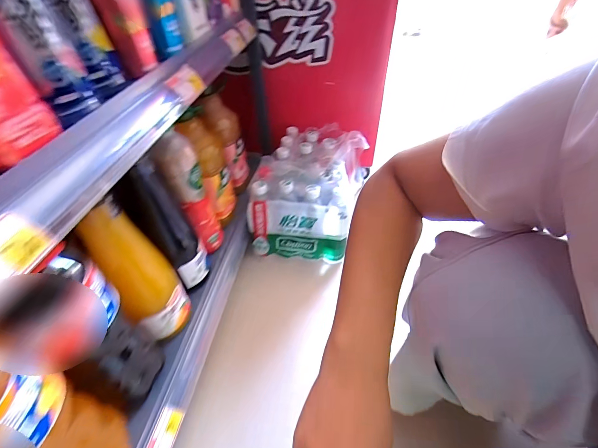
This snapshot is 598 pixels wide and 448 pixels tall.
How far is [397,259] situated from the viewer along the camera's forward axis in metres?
0.321

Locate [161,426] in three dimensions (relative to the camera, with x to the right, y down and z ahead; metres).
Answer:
(-0.215, 0.317, 0.479)

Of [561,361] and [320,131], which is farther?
[320,131]

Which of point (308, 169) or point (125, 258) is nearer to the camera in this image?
point (125, 258)

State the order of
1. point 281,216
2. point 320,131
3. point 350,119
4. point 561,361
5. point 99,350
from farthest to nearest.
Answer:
point 350,119 → point 320,131 → point 281,216 → point 99,350 → point 561,361

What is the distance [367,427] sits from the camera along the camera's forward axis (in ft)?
0.755

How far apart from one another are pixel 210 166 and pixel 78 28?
13.28 inches

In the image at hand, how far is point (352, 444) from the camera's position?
0.226m

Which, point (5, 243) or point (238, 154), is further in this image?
point (238, 154)

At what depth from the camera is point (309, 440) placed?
9.29 inches

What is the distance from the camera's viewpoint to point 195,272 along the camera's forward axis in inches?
23.87

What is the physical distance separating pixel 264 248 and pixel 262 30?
550mm

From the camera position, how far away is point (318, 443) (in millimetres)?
232

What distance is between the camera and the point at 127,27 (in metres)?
0.394

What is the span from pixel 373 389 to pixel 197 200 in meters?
0.486

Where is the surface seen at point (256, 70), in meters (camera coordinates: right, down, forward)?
(-0.119, -0.434, 0.864)

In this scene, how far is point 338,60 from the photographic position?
82.6 centimetres

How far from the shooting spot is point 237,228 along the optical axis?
780mm

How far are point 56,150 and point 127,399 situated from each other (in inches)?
14.35

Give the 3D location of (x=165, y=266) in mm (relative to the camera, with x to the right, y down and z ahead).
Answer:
(-232, 73, 531)

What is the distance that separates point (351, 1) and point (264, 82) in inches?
12.65

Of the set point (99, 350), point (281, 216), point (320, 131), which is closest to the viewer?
point (99, 350)

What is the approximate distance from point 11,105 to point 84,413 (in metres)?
0.355
